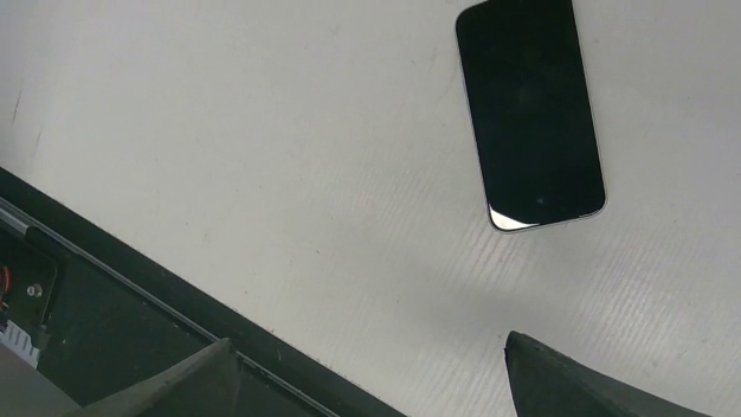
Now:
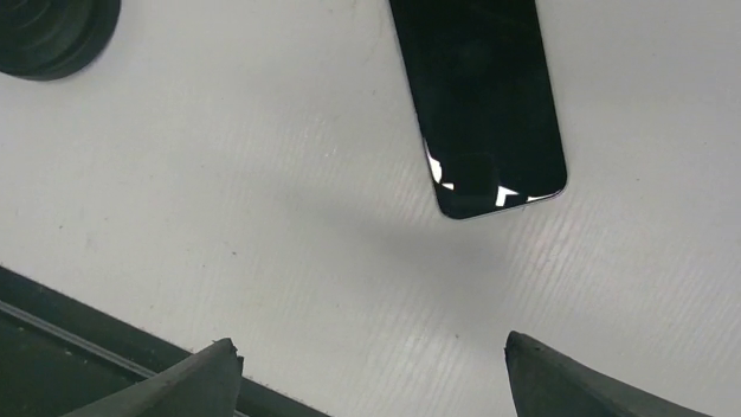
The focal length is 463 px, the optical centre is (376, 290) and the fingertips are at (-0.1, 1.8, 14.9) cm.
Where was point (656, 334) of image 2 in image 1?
[689, 349]
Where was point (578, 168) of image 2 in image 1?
[616, 191]
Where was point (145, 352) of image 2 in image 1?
[234, 332]
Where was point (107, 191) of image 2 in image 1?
[224, 197]
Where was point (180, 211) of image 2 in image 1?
[278, 216]
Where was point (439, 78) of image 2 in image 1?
[497, 115]
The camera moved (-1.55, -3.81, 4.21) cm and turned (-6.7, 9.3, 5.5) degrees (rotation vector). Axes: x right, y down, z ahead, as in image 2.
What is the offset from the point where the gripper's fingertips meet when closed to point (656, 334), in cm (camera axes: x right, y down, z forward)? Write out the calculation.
Match in image 1: (689, 349)
Lens distortion: small
With the camera's turn undone = (689, 349) rotated by (6.7, -9.3, -5.5) degrees = (590, 268)
Disparity in x = 590 − 656 = -66 px
Pixels from centre = 590 − 376 = 214 px
Depth = (focal length × move right − pixels from centre × move ahead) / disparity = (463 × (-1.55) − 214 × 4.21) / (-66) = (-717.65 − 900.94) / (-66) = -1618.59 / (-66) = 24.5 cm
Right of the camera ≈ 15.0 cm
Down from the camera ≈ 2.4 cm
Offset = (right, down, depth) − fingertips = (15.0, 2.4, 24.5) − (-0.1, 1.8, 14.9) = (15.1, 0.6, 9.6) cm
Is that point where the fingertips would close? no
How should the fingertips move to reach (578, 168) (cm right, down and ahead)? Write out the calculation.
Match in image 1: (616, 191)
Lens distortion: small
With the camera's turn undone = (616, 191) rotated by (6.7, -9.3, -5.5) degrees = (521, 123)
Disparity in x = 521 − 578 = -57 px
Pixels from centre = 521 − 376 = 145 px
Depth = (focal length × move right − pixels from centre × move ahead) / disparity = (463 × (-1.55) − 145 × 4.21) / (-57) = (-717.65 − 610.45) / (-57) = -1328.1 / (-57) = 23.3 cm
Right of the camera = (x − centre x) × depth / focal length = (578 − 376) × 23.3 / 463 = 10.2 cm
Down from the camera = (y − centre y) × depth / focal length = (168 − 290) × 23.3 / 463 = -6.1 cm
Offset = (right, down, depth) − fingertips = (10.2, -6.1, 23.3) − (-0.1, 1.8, 14.9) = (10.3, -7.9, 8.4) cm
Is that point where the fingertips would close? no
